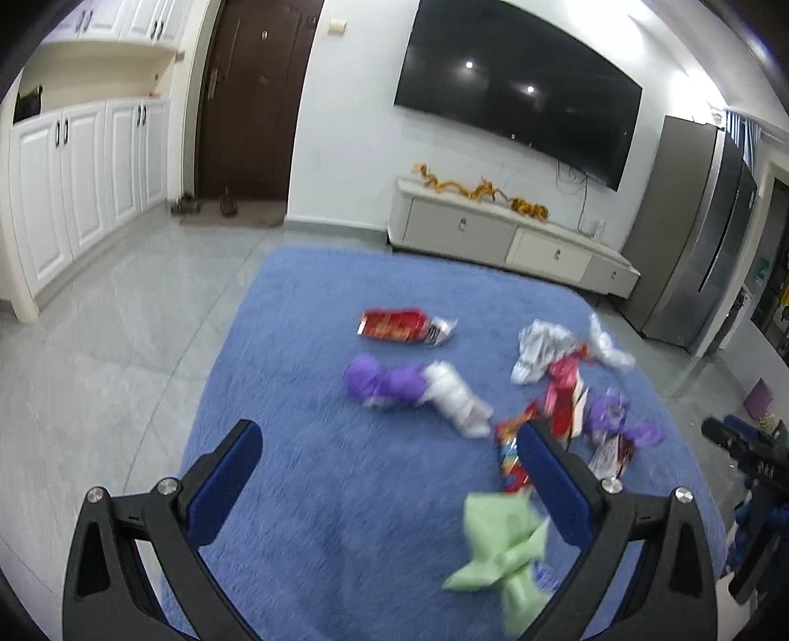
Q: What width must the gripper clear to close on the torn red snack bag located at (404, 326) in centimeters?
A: 3.5
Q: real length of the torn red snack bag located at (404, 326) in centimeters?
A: 10.1
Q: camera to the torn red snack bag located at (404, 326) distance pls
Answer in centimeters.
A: 30.6
